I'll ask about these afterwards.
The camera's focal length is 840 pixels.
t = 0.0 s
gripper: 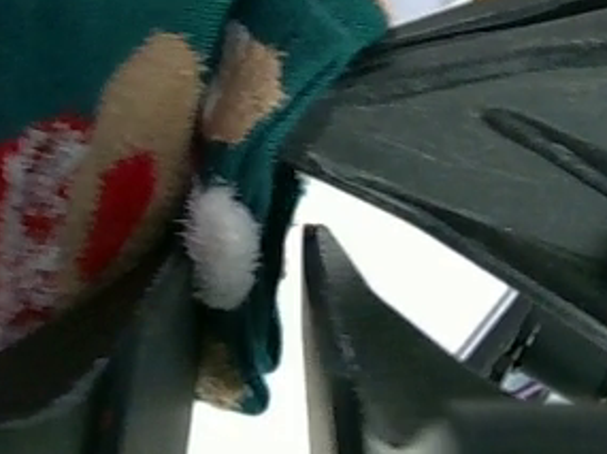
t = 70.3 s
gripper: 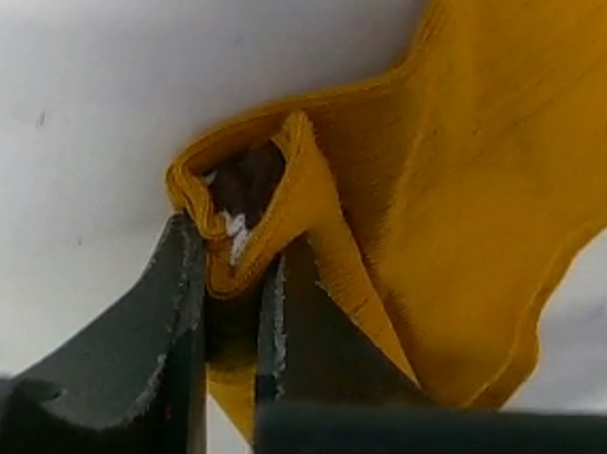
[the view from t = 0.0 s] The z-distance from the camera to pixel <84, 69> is 10.1 cm.
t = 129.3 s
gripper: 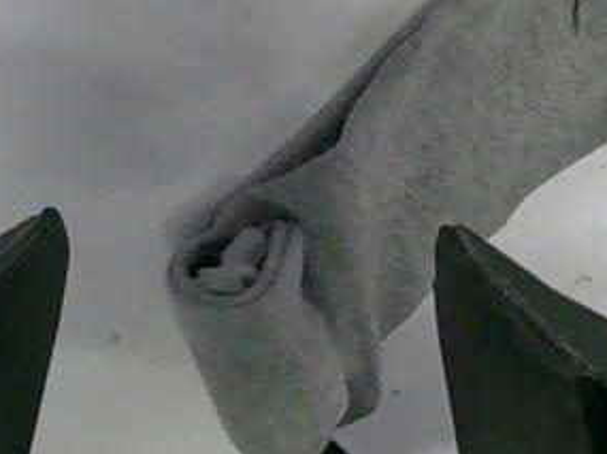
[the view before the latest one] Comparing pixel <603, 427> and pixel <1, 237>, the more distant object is pixel <1, 237>.
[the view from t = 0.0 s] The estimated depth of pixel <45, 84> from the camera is 9.7 cm.
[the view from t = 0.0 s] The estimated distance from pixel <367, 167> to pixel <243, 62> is 2.8 cm.
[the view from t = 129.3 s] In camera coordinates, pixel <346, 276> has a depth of 24.5 cm.
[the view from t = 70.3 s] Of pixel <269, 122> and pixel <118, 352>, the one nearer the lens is pixel <118, 352>.
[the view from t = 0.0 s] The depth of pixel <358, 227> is 23.6 cm.
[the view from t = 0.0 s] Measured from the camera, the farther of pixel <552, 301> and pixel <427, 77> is pixel <552, 301>.
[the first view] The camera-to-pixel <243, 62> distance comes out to 12.2 cm.
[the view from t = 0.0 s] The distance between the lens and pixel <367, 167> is 13.6 cm.
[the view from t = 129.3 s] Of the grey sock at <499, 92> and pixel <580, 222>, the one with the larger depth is pixel <580, 222>.
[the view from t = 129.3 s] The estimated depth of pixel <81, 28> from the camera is 18.9 cm.
